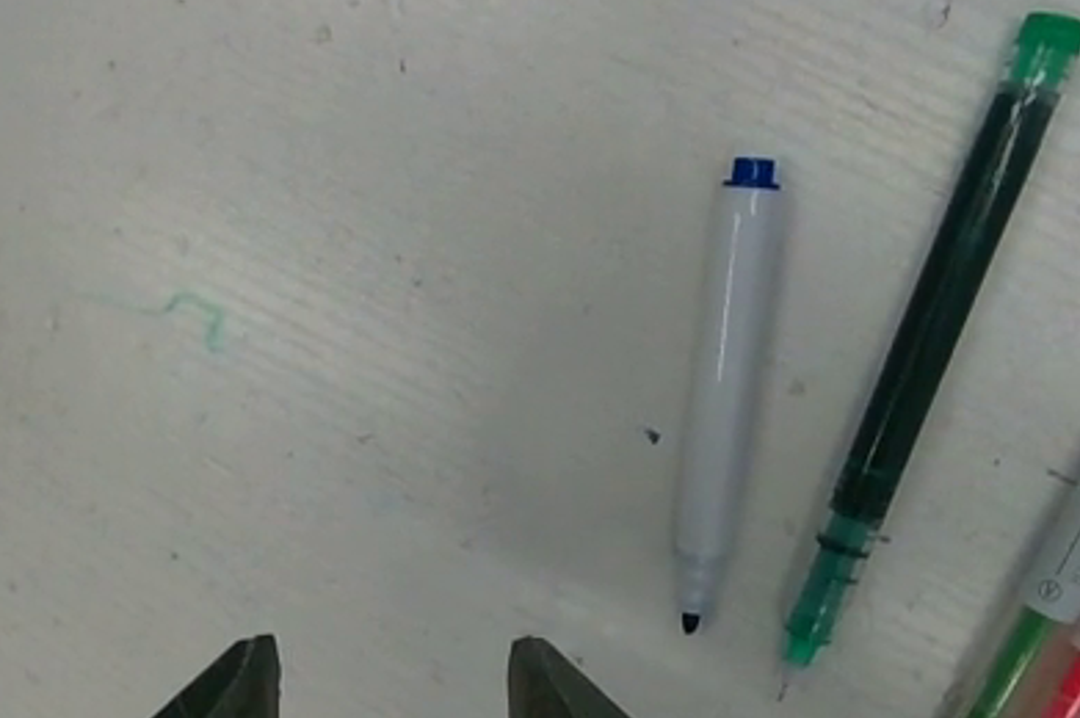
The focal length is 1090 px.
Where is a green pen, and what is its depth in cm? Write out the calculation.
Location: (995, 172)
Edges: (790, 663), (1060, 16)
Span in the image = √((1060 - 790)² + (663 - 16)²) = 701 px
Real span ≈ 11.5 cm
Depth = focal length × real span / span in the image = 1090 × 11.5 / 701 = 17.9 cm
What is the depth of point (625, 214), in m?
0.198
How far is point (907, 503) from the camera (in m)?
0.193
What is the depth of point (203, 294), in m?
0.229
